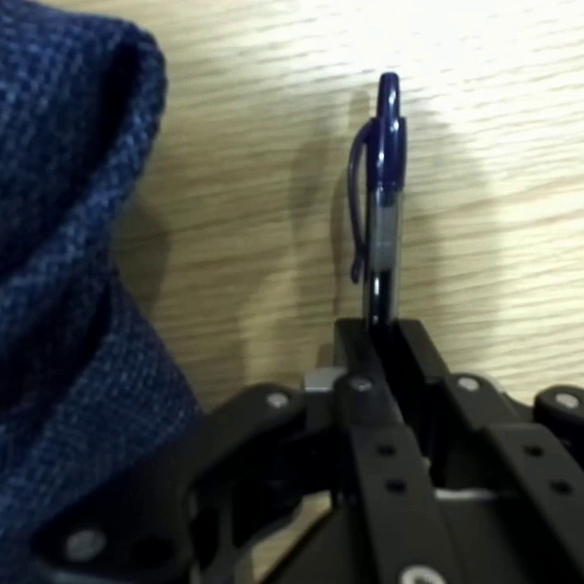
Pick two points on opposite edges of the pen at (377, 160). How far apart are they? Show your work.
Real size ≈ 6.3 cm
Edges: (366, 316), (384, 73)
Size in the image = √((384 − 366)² + (316 − 73)²) = 244 px
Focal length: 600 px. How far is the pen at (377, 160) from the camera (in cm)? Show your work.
Distance from the camera = focal length × real size ÷ size in the image = 600 × 6.3 ÷ 244 = 15.5 cm
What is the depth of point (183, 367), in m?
0.18
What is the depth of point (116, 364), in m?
0.14
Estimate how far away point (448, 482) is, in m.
0.13
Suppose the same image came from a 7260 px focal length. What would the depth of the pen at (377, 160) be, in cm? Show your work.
Distance from the camera = focal length × real size ÷ size in the image = 7260 × 6.3 ÷ 244 = 187.5 cm
